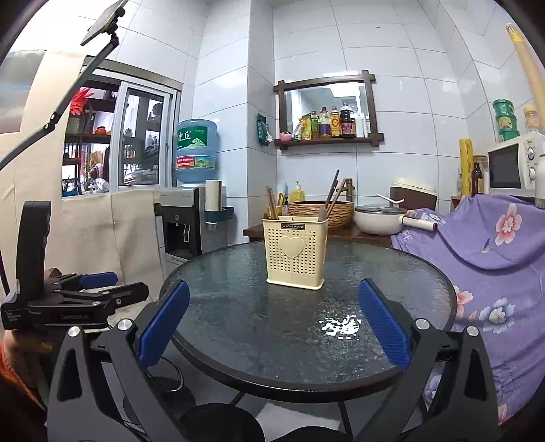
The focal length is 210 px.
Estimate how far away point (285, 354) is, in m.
0.25
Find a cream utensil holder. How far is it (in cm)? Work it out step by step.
Position in the image: (294, 240)
Edge pixels: (265, 249), (324, 254)
Apparent span = sqrt((324 - 265)^2 + (254 - 249)^2) = 59 px
Actual span ≈ 13.5 cm
Distance = focal length * actual span / apparent span = 210 * 13.5 / 59 = 48.1 cm
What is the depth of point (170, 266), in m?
1.22
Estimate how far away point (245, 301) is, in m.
0.41
